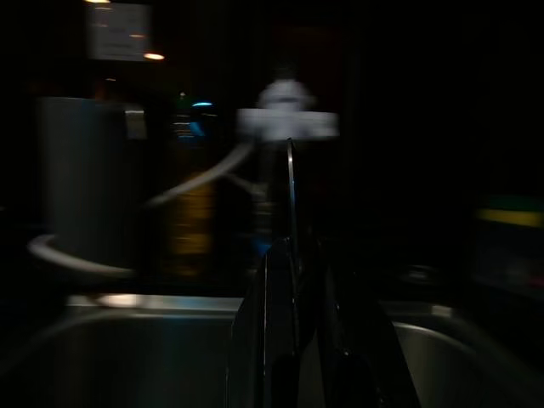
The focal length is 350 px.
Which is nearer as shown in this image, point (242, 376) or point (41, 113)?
point (242, 376)

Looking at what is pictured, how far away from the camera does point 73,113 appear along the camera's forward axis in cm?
41.3

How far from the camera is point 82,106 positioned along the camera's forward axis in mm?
411

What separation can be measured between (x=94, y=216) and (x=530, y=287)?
2.072 ft

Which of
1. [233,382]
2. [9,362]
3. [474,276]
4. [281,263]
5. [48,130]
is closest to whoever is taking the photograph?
[233,382]

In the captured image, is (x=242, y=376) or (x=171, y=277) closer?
(x=242, y=376)

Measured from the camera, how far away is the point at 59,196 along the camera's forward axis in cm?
43.7

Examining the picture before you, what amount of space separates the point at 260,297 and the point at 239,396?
0.81 inches

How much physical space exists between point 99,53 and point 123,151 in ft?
0.60

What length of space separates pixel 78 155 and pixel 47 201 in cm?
8.7

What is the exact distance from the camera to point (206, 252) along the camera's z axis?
525 millimetres

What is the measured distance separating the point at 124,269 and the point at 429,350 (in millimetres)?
408

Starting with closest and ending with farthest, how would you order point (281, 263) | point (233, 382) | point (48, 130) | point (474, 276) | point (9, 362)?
1. point (233, 382)
2. point (281, 263)
3. point (9, 362)
4. point (48, 130)
5. point (474, 276)

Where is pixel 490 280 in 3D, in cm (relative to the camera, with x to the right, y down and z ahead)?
(34.9, 13.0, 54.3)

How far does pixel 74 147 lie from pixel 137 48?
19.1 centimetres

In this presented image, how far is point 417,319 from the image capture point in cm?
47.2

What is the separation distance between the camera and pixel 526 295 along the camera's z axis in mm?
513

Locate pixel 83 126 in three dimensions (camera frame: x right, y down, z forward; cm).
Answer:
(-23.2, -8.9, 41.6)

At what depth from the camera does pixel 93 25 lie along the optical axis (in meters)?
0.50

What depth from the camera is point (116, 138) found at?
43.2 cm

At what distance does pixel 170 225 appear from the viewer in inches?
20.53

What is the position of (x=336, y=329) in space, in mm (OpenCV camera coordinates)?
(14, 28, 73)

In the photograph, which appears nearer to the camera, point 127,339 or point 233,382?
point 233,382
